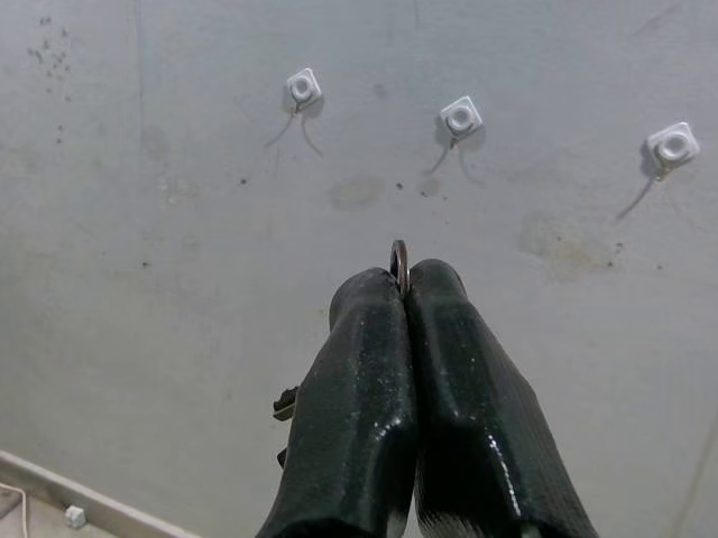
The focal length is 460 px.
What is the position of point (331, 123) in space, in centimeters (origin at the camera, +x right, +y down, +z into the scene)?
(-3.9, -19.8, 63.4)

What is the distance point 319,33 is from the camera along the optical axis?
607 millimetres

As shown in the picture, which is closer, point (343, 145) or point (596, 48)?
point (596, 48)

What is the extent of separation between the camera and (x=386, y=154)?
2.024ft

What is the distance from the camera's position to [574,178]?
1.800 feet

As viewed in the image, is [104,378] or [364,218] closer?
[364,218]

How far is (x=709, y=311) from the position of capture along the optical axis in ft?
1.772

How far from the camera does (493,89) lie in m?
0.553

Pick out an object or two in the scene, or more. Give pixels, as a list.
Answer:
- grey wall [168,337]
- key ring [397,261]

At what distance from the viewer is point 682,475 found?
59.6cm

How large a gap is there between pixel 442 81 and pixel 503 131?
0.101 metres

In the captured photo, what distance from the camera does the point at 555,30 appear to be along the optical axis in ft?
1.698

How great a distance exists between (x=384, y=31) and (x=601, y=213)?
359 millimetres

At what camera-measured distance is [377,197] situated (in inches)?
25.03

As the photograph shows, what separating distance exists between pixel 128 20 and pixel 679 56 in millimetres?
751

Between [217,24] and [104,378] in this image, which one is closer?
[217,24]

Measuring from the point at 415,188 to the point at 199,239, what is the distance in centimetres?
37.4

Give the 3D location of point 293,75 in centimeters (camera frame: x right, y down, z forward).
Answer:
(-9.3, -26.6, 63.3)
